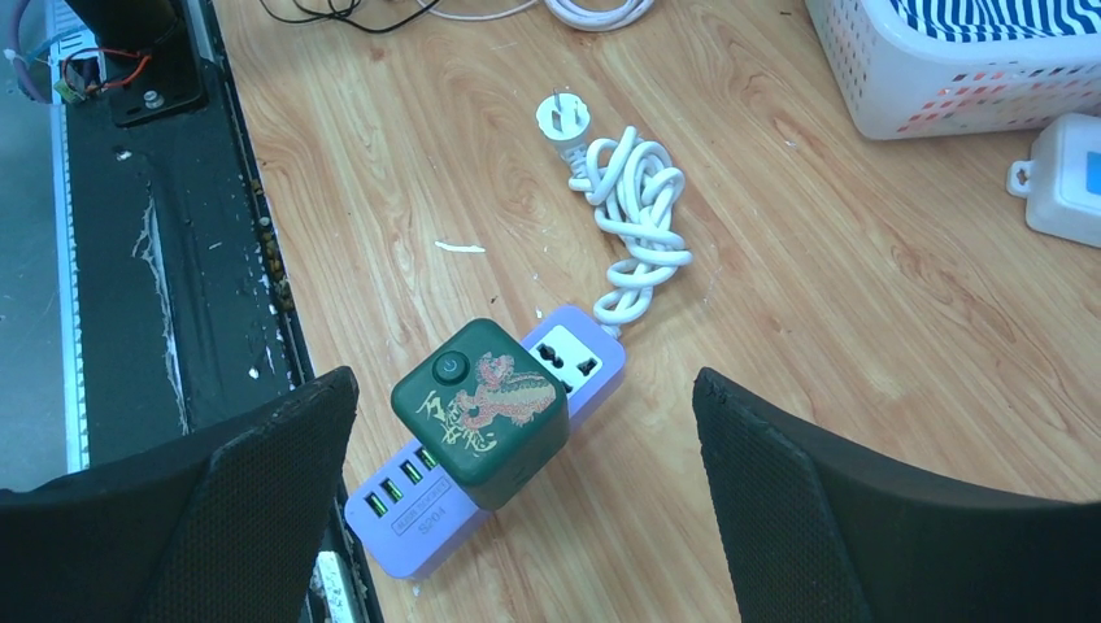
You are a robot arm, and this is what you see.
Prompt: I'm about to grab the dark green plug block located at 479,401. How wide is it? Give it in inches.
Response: 2.7 in.

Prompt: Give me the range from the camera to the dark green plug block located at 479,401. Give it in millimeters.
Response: 223 mm.

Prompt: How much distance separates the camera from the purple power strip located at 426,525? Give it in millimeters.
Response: 260 mm.

